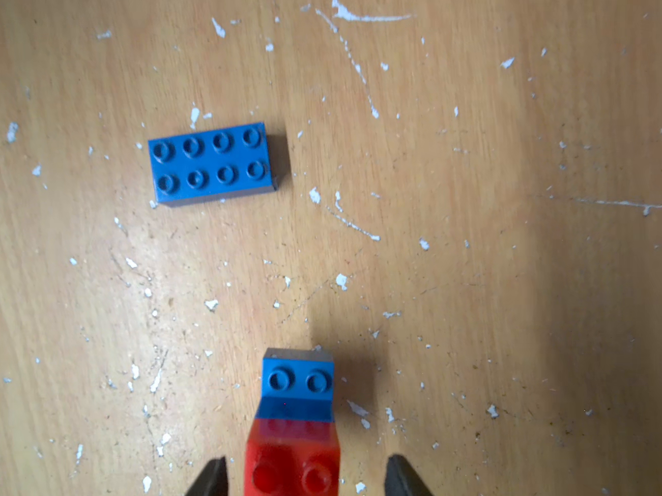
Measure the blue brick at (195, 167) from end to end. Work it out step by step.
Real size ≈ 6.2 cm
Opposite edges: (152, 174), (268, 156)
Apparent size = √((268 - 152)² + (174 - 156)²) = 117 px
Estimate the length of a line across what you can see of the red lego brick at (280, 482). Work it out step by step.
Real size ≈ 3.0 cm
Opposite edges: (244, 480), (338, 486)
Apparent size = √((338 - 244)² + (486 - 480)²) = 94 px
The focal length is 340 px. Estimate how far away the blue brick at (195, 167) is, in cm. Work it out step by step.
Distance = focal length · real size / apparent size = 340 · 6.2 / 117 = 18.0 cm
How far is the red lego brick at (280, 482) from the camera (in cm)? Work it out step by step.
Distance = focal length · real size / apparent size = 340 · 3.0 / 94 = 10.9 cm
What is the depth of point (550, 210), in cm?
19.7
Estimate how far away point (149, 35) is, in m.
0.196
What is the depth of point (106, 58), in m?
0.197
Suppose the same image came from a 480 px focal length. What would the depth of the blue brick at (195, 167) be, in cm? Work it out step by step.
Distance = focal length · real size / apparent size = 480 · 6.2 / 117 = 25.4 cm
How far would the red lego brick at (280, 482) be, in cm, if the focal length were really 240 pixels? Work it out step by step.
Distance = focal length · real size / apparent size = 240 · 3.0 / 94 = 7.7 cm
